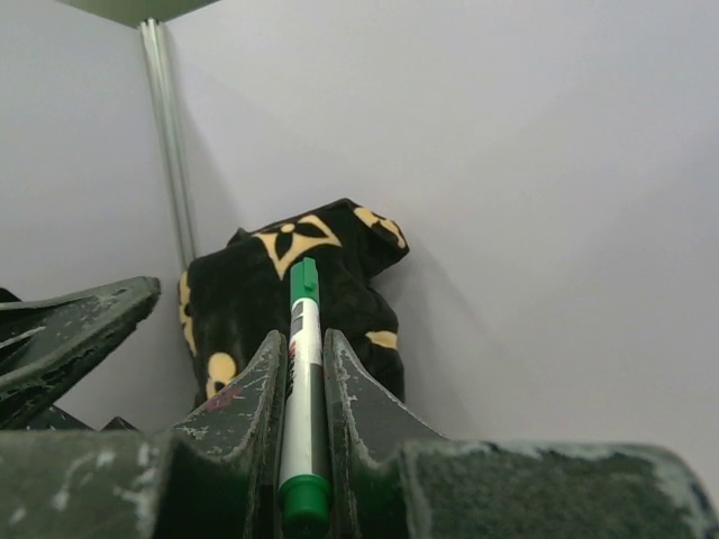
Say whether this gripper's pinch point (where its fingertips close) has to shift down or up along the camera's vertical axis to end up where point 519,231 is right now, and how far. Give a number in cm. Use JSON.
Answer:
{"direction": "up", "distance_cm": 7.5}

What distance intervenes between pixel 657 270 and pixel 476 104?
32.8 centimetres

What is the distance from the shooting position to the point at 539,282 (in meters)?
0.710

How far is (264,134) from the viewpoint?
869 mm

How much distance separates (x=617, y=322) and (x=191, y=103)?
82.2 cm

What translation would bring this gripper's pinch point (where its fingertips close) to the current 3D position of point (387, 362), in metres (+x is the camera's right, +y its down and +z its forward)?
(0.053, 0.110, 0.547)

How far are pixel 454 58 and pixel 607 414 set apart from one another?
0.550 meters

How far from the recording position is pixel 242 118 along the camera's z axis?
0.885 metres

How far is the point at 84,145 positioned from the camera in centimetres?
75.2

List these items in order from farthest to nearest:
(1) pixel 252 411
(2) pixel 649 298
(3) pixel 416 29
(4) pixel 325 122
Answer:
(4) pixel 325 122, (3) pixel 416 29, (2) pixel 649 298, (1) pixel 252 411

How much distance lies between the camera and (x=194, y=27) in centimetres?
90.6

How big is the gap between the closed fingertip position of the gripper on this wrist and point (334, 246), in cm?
55.7

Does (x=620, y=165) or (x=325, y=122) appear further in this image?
(x=325, y=122)

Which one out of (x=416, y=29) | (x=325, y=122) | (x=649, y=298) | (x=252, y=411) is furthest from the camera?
(x=325, y=122)

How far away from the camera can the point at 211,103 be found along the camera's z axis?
2.985 ft

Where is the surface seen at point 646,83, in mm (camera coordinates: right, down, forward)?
(359, -233, 634)

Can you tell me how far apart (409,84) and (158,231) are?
20.08 inches

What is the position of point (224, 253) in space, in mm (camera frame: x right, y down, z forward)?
(-213, -26, 750)

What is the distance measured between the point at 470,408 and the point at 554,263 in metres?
0.258

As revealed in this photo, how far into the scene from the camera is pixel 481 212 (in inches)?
28.86

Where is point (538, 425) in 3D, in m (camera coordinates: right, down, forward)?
(0.262, 0.229, 0.731)

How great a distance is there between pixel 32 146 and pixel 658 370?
92.3 cm

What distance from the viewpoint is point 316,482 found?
0.091m

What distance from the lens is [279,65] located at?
84.3 centimetres

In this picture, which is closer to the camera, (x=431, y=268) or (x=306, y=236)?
(x=306, y=236)

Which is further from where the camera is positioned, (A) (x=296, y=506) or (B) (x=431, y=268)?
(B) (x=431, y=268)

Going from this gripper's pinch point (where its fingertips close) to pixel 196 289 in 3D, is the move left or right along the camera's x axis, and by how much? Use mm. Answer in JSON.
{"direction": "left", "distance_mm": 249}
